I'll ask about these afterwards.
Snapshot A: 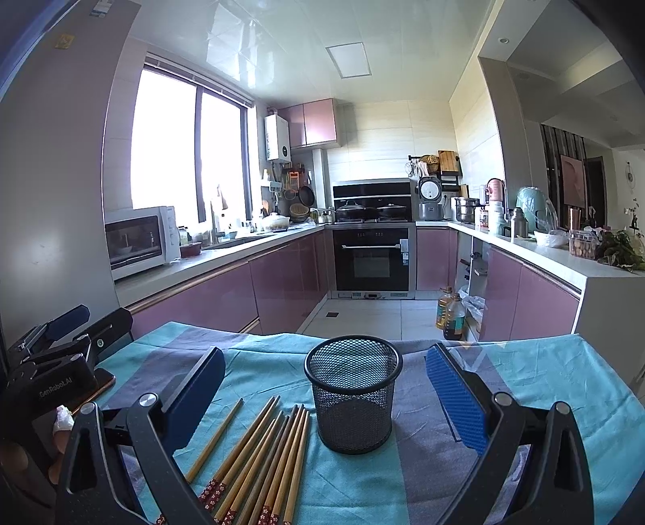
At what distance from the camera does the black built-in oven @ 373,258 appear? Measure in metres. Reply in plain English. 2.4 meters.
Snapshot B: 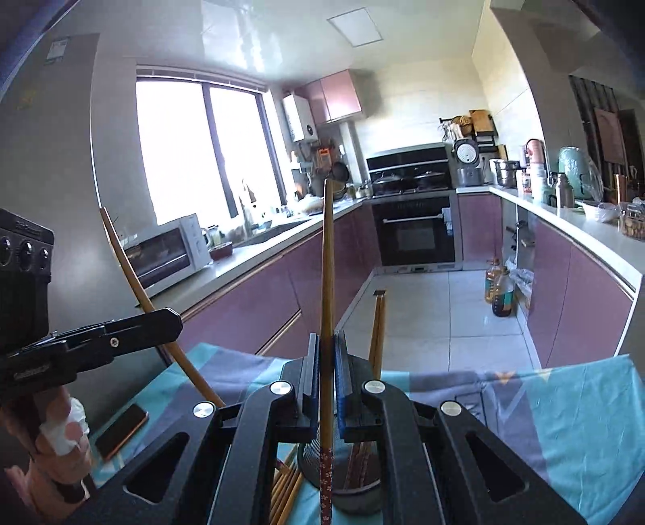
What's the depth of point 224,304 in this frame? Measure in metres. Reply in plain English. I'd estimate 0.8 meters.
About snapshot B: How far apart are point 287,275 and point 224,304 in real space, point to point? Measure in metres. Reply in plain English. Around 0.4 meters, point to point.
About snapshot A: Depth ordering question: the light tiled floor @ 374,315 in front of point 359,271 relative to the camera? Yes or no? Yes.
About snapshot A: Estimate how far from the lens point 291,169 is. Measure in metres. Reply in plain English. Depth: 2.7 meters.
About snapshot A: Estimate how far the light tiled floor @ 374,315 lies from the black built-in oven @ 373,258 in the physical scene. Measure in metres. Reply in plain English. Close to 0.6 meters.
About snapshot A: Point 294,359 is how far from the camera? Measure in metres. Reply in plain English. Approximately 0.4 meters.
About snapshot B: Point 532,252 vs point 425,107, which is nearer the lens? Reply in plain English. Should be point 532,252.
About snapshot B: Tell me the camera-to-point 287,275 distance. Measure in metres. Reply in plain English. It's roughly 1.2 meters from the lens.
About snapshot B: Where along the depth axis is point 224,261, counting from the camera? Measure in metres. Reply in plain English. Approximately 1.0 meters.
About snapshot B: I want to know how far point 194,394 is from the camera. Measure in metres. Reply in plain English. The depth is 0.4 meters.
